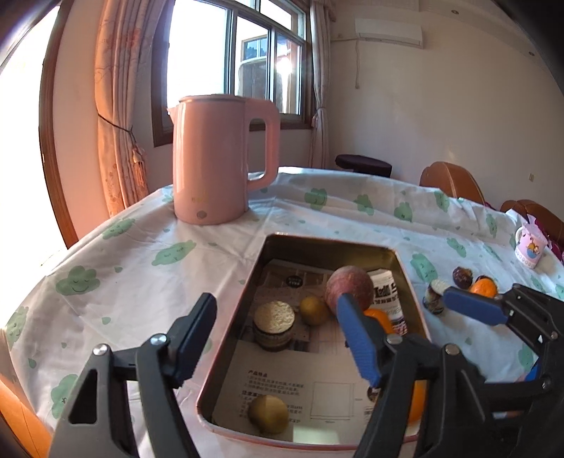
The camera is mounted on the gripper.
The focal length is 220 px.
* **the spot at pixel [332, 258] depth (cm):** 24.2
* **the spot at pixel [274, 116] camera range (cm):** 31.9
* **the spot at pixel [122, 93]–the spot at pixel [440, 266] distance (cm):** 105.6
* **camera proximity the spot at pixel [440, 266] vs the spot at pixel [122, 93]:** spot at pixel [440, 266]
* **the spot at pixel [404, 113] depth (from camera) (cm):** 177.0
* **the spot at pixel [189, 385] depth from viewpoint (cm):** 12.9
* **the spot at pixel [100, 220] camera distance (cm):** 69.9
